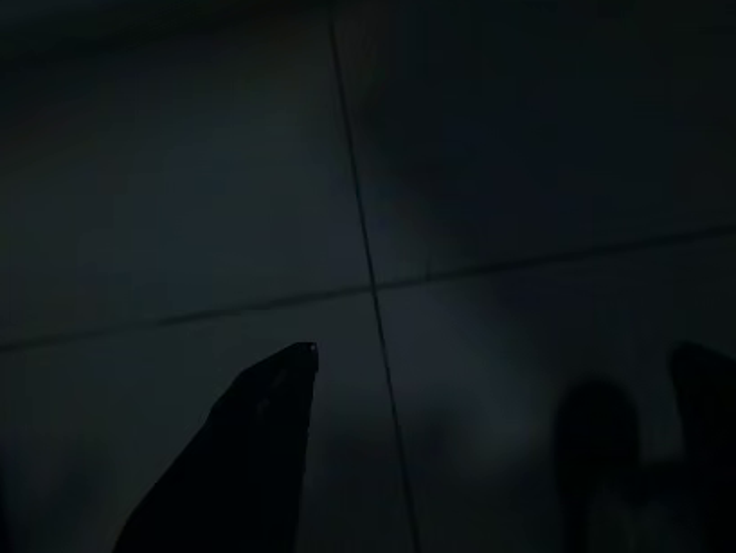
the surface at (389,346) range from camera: 25.2 in.
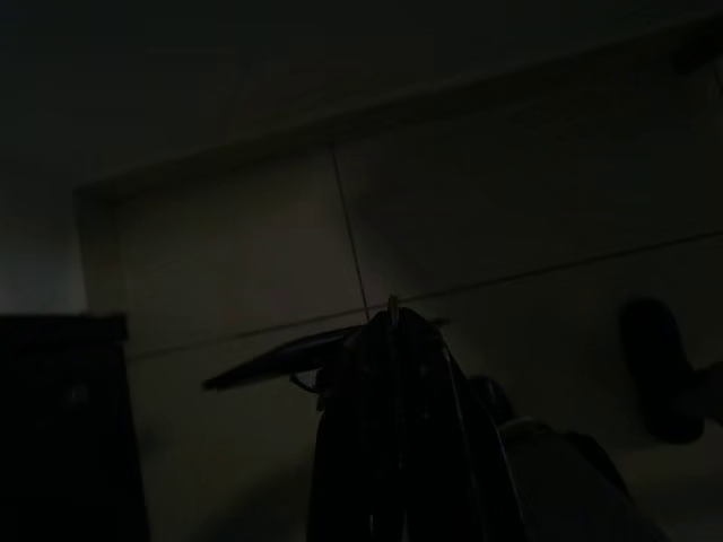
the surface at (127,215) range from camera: 30.7 in.
